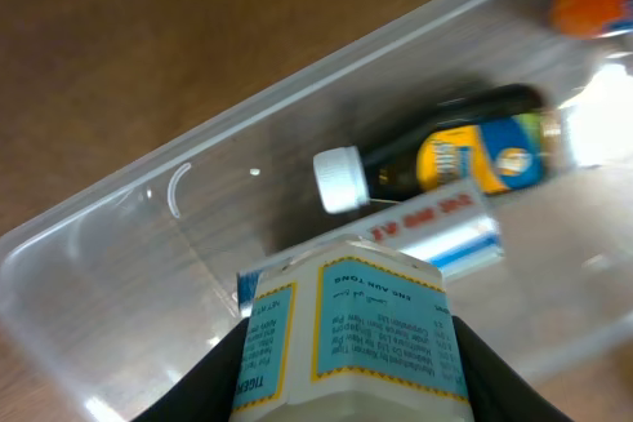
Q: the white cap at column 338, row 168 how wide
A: 0.022 m
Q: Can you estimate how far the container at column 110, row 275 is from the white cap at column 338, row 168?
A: 0.147 m
